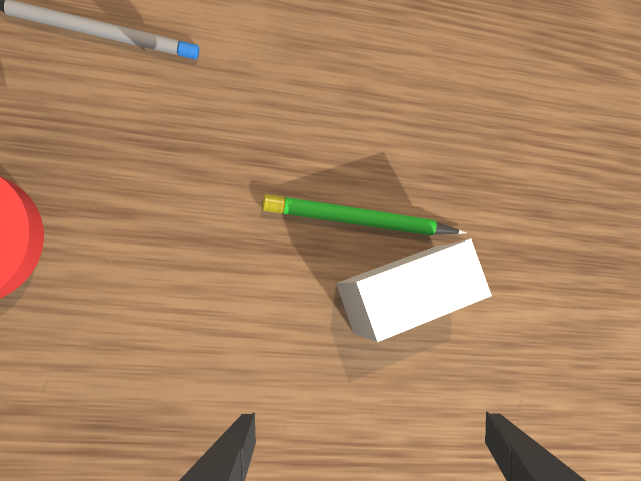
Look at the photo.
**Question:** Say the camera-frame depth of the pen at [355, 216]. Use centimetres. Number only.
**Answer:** 27.4

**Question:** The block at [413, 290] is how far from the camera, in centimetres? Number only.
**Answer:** 23.9

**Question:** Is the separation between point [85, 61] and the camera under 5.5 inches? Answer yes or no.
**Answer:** no

